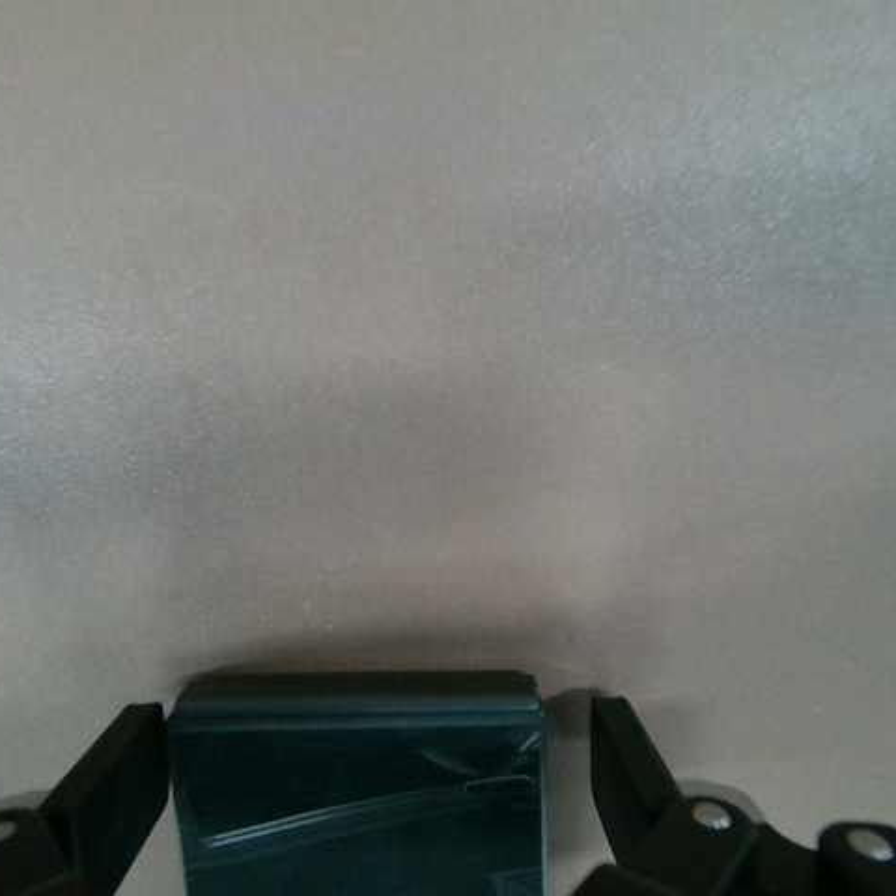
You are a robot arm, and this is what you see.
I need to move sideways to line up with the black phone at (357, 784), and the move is 0.2 cm to the left.
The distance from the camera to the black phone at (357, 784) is 13.3 cm.
